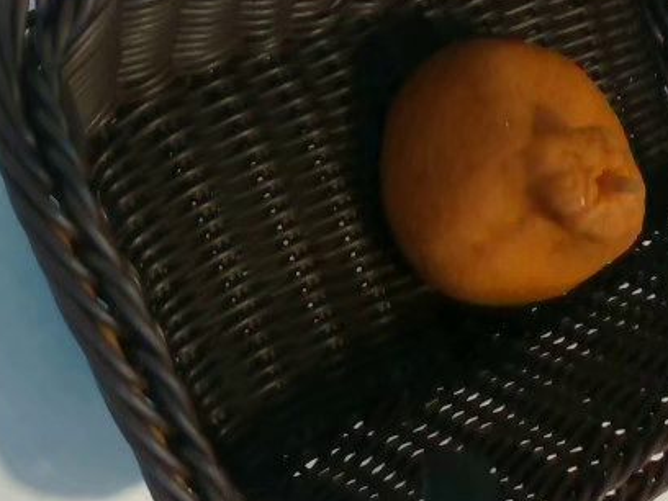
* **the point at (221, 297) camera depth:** 0.30 meters
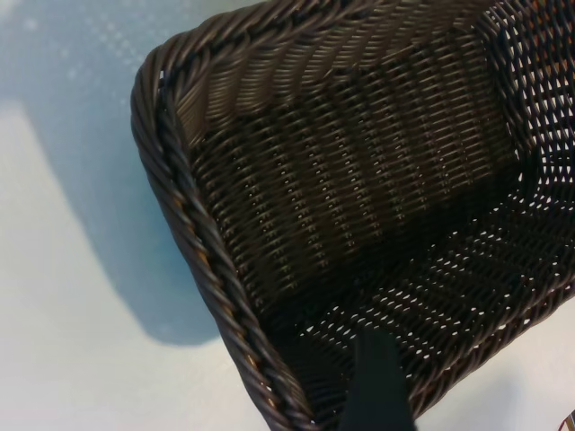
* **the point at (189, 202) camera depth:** 0.19 meters
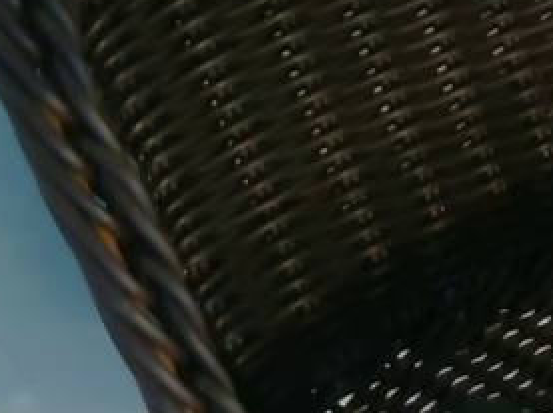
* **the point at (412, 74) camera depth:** 0.32 meters
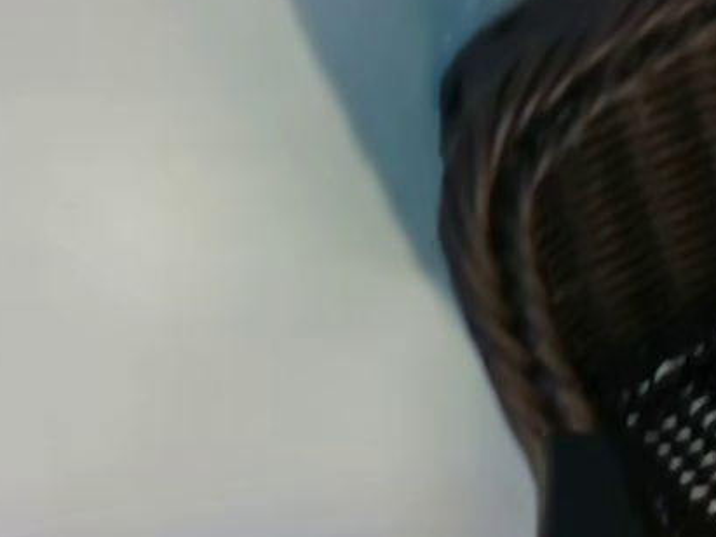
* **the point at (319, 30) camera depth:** 0.25 meters
